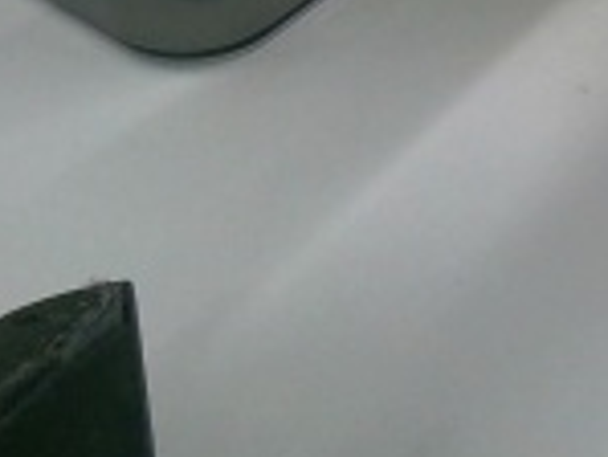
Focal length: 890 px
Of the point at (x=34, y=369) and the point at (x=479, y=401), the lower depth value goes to the point at (x=34, y=369).
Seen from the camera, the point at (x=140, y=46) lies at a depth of 19.0 centimeters.
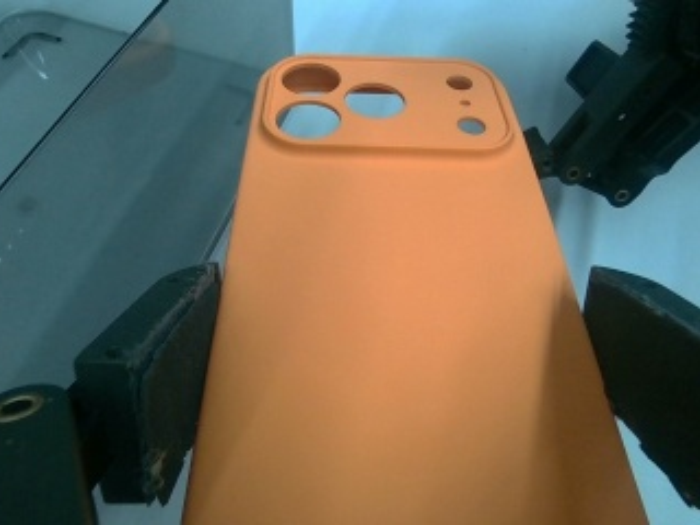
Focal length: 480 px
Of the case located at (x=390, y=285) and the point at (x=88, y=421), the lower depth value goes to the point at (x=88, y=421).
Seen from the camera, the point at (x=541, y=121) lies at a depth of 23.9 centimeters.
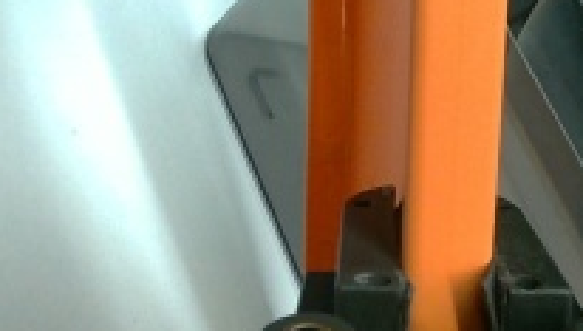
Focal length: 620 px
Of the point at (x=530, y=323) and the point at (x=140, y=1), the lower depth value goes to the point at (x=530, y=323).
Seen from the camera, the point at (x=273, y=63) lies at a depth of 20.5 centimeters.
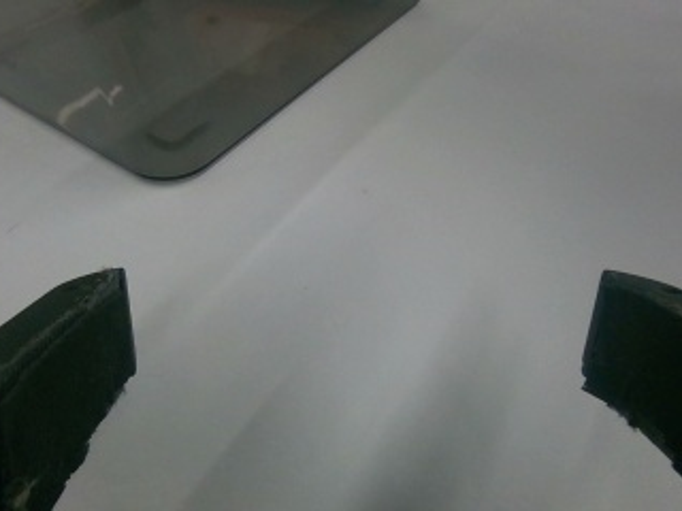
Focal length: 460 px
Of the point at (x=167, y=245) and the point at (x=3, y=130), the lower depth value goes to the point at (x=167, y=245).
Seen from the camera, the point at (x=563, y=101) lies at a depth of 23.3 centimeters.
